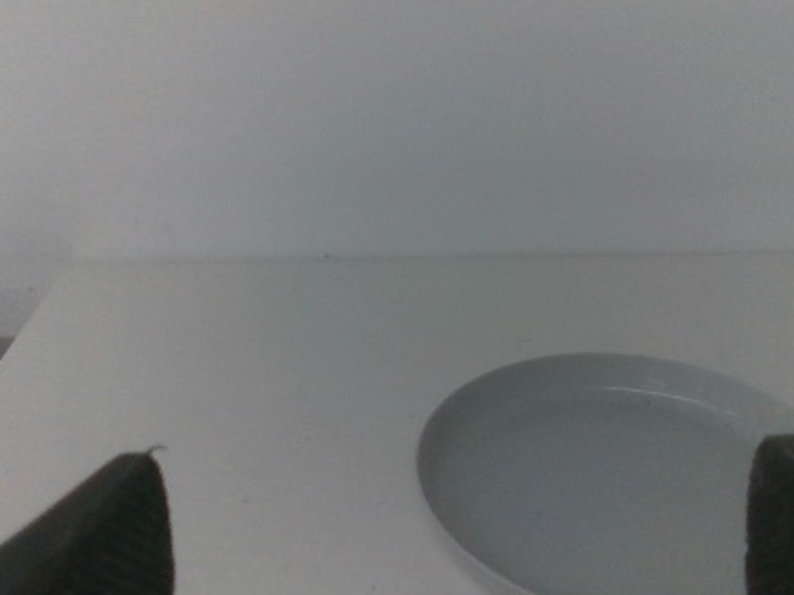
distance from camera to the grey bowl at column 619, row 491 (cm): 40.7
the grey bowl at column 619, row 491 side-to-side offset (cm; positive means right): 7.7
